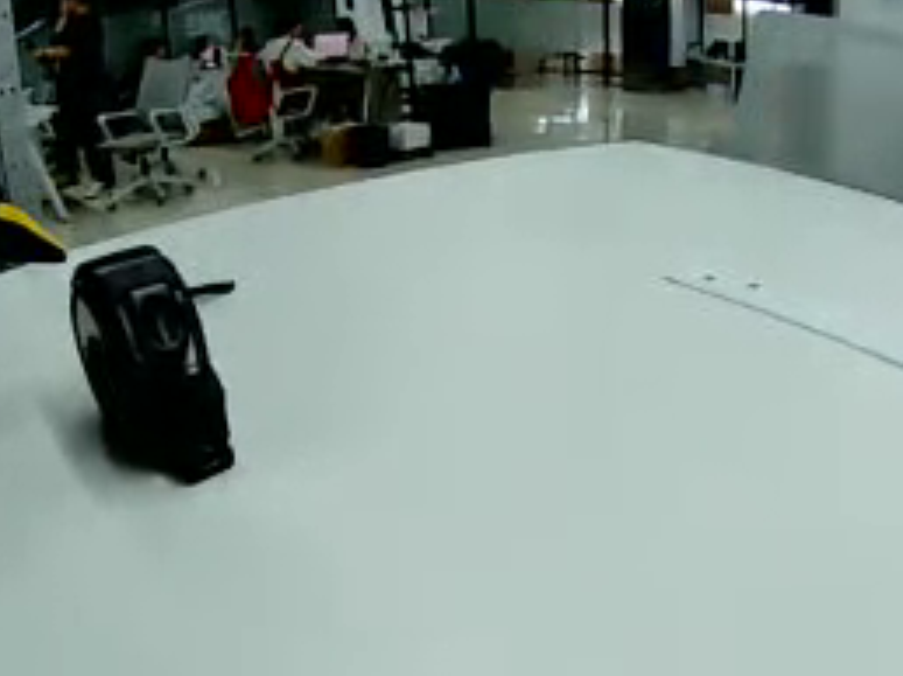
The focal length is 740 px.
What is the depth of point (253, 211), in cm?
72.5
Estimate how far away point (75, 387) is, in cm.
40.0
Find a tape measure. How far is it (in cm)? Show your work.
Location: (152, 362)
Opposite edges: (123, 248), (173, 474)
Size in pixels = sqrt((173 - 123)^2 + (474 - 248)^2) = 231 px
Real size ≈ 10.2 cm
Distance from the camera = focal length * real size / size in pixels = 740 * 10.2 / 231 = 32.7 cm
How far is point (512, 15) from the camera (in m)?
5.375
